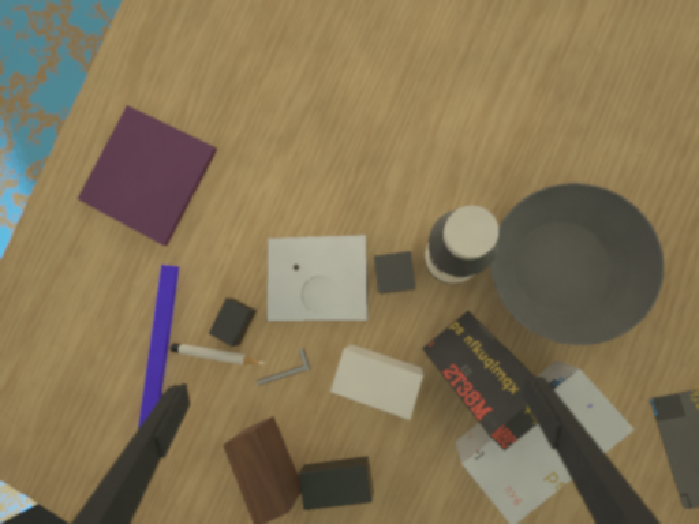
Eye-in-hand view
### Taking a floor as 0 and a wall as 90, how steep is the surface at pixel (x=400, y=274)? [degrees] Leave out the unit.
0

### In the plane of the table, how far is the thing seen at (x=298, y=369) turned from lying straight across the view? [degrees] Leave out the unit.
18

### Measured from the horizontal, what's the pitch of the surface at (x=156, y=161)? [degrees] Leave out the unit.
0

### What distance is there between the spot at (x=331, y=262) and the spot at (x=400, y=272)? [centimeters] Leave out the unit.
7

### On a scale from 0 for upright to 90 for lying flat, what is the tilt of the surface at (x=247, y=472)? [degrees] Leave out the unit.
90

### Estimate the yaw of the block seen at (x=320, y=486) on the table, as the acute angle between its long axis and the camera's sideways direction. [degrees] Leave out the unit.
10

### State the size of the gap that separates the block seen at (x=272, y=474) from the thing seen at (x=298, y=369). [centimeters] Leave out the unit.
3

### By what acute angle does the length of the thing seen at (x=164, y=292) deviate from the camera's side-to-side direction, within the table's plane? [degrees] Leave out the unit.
84

